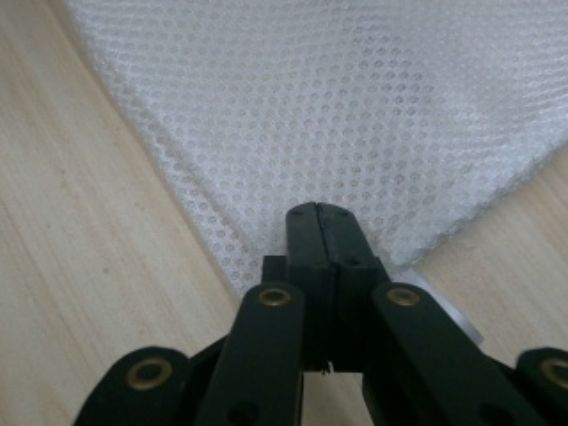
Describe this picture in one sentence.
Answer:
A black gripper with its jaws closed is over the corner of a white mesh fabric item lying on a light wood-look surface.
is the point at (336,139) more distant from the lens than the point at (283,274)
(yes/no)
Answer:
Yes.
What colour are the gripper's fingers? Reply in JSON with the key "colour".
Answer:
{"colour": "black"}
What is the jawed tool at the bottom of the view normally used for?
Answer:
Grasping and picking up objects
